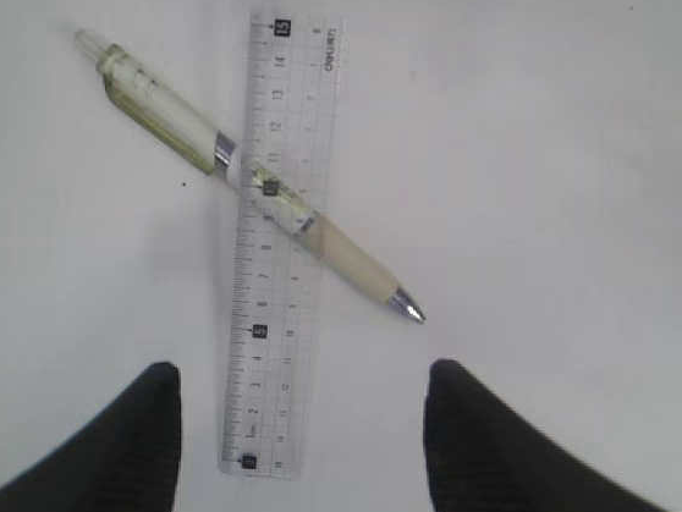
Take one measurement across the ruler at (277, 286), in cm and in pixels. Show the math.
Physical size ~ 16.2 cm
Edge pixels: (264, 476), (297, 17)
Apparent size = sqrt((297 - 264)**2 + (476 - 17)**2) = 460 px
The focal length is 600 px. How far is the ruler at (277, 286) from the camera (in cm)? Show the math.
Distance = focal length * physical size / apparent size = 600 * 16.2 / 460 = 21.1 cm
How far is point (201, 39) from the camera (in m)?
0.201
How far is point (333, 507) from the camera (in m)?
0.222
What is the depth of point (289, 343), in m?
0.214
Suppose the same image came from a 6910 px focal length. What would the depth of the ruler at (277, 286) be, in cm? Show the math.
Distance = focal length * physical size / apparent size = 6910 * 16.2 / 460 = 243.4 cm
